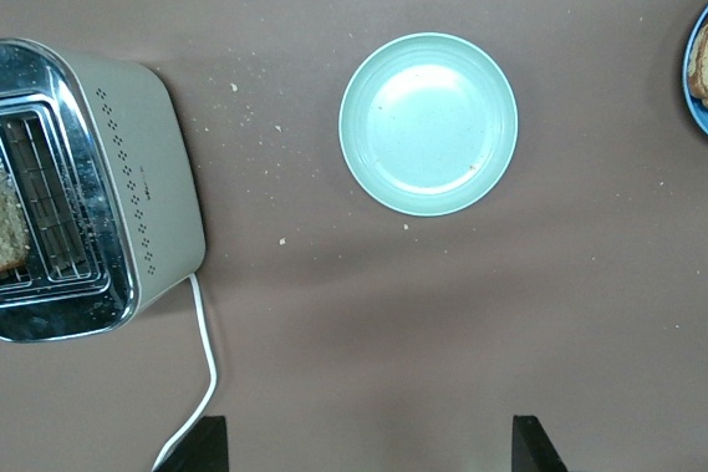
The lateral correction needed for the blue plate seen at <429, 107> is to the right.
The sideways correction needed to align the end effector with the toaster is twenty-four centimetres to the left.
Viewed through the wrist-mounted camera, the blue plate seen at <429, 107> is displaced vertically from the gripper's boresight by eighteen centimetres up.
For the arm to point straight at the toaster, its up/down shift in the gripper's own frame is eleven centimetres up.
